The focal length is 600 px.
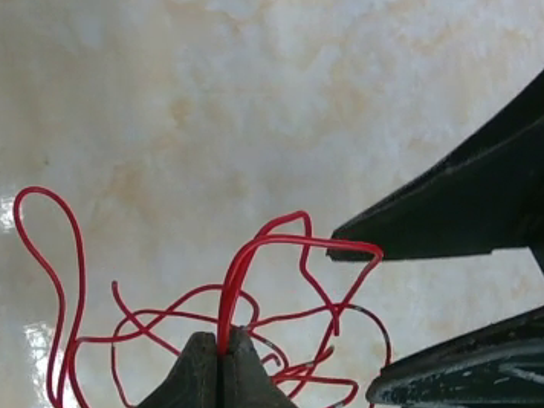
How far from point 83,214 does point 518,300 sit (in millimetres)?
418

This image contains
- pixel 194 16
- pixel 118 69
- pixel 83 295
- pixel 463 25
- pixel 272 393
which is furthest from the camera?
pixel 463 25

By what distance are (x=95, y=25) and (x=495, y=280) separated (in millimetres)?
386

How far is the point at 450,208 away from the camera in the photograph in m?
0.20

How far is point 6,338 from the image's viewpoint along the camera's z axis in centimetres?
22.5

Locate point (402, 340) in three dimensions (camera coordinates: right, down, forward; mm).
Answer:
(89, 94, 412)

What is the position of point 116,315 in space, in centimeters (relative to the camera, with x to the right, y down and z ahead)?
(-7.0, 5.0, 26.0)

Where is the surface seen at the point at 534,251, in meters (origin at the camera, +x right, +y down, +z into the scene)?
(0.096, 0.018, 0.227)

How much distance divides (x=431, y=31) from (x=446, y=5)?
3.2 centimetres

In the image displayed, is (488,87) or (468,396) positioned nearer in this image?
(468,396)

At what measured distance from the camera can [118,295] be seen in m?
0.26

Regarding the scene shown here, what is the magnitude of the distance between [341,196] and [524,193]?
175 millimetres

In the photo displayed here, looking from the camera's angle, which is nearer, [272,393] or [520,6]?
[272,393]

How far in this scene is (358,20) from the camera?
39.6 centimetres

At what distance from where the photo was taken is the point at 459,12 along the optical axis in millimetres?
485

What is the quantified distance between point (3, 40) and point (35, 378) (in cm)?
13.6

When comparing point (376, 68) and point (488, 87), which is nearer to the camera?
point (376, 68)

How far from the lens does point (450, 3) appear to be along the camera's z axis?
476mm

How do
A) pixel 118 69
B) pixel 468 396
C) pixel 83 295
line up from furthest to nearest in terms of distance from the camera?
pixel 118 69, pixel 83 295, pixel 468 396

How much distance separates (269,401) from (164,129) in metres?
0.21

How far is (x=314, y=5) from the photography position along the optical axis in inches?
14.43

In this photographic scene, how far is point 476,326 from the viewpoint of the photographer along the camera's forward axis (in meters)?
0.48

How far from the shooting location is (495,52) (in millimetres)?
523
